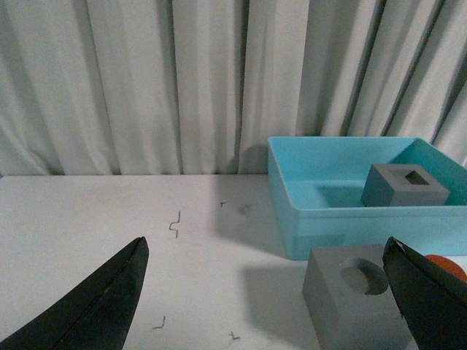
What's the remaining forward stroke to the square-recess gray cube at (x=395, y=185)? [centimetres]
31.2 centimeters
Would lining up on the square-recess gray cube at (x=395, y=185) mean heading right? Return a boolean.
true
